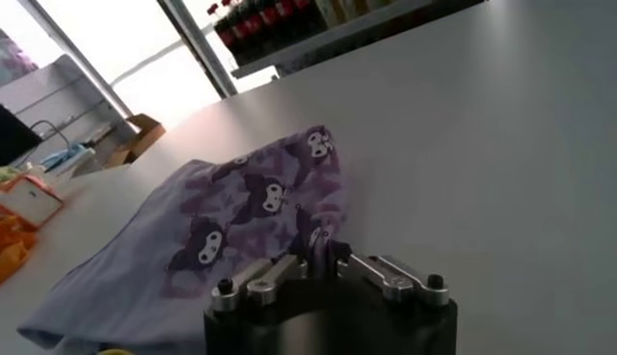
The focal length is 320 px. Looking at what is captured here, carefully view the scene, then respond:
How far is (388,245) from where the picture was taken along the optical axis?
8.01 inches

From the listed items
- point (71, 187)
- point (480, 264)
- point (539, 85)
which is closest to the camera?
point (480, 264)

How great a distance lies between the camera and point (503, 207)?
0.185 metres

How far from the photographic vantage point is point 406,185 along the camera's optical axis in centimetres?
23.4

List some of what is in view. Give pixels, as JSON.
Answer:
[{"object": "T-shirt", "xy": [242, 222]}]

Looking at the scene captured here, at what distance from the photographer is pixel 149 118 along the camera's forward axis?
2.606 meters

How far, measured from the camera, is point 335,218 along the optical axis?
224 mm

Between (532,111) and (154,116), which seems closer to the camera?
(532,111)

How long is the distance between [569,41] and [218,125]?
487 millimetres

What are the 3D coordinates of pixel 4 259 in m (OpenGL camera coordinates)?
(-0.489, -0.125, -0.505)

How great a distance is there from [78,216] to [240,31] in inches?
34.30

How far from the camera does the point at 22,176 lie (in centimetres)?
65.8

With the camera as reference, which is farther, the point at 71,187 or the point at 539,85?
the point at 71,187

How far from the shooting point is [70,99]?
274.0cm

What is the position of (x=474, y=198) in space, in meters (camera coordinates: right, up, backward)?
(0.101, -0.010, -0.198)

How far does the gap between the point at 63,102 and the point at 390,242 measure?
11.099ft

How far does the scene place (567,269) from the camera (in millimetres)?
148

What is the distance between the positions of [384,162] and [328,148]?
0.048m
